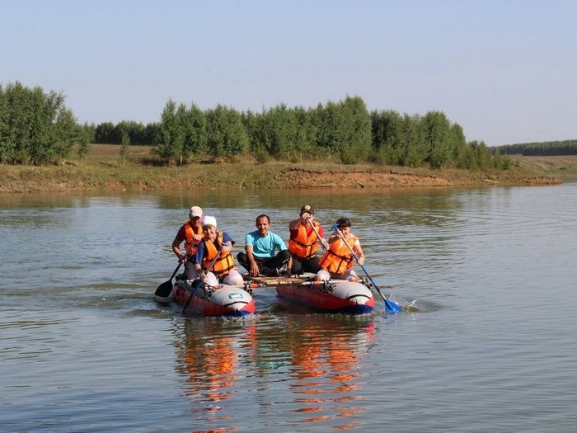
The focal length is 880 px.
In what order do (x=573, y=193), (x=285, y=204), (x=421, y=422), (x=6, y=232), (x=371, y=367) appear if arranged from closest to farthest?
1. (x=421, y=422)
2. (x=371, y=367)
3. (x=6, y=232)
4. (x=285, y=204)
5. (x=573, y=193)

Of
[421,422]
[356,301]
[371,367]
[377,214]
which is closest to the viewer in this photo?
[421,422]

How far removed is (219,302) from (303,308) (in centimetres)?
219

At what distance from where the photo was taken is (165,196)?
64397 mm

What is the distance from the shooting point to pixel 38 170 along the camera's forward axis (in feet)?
235

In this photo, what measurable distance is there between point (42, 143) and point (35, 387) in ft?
222

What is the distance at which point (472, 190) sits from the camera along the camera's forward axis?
79.4 meters

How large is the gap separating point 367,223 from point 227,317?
23001mm

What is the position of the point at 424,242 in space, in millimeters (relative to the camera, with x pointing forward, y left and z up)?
(30384, -4726, -885)

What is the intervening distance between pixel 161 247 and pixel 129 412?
19879 mm

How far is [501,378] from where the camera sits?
1099cm

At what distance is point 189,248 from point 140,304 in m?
1.65

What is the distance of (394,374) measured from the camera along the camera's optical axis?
11.5 m

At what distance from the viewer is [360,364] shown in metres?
12.2

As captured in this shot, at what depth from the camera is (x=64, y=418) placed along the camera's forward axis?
9.50 meters

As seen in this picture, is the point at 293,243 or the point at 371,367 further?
the point at 293,243

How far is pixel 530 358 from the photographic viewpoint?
40.2ft

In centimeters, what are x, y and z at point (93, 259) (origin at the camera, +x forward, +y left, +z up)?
(2650, 585, -129)

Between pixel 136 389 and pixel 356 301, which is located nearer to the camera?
pixel 136 389

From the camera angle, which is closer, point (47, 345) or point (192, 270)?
point (47, 345)

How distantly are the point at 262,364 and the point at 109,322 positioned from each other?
472cm

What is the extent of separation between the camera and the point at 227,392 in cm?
1063

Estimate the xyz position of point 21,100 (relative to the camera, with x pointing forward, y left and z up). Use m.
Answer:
(76.30, 23.10, 10.04)
